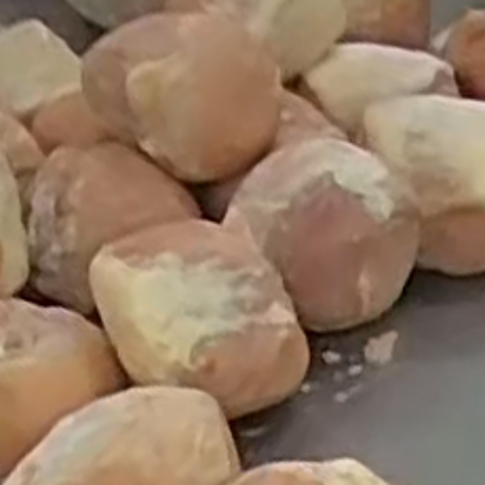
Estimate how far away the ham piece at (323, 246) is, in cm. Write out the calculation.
Edges: (274, 149), (388, 312)
Actual size ≈ 13.5 cm
Size in pixels = sqrt((388 - 274)^2 + (312 - 149)^2) = 199 px
Focal length ≈ 1360 px
Distance = focal length * actual size / size in pixels = 1360 * 13.5 / 199 = 92.3 cm
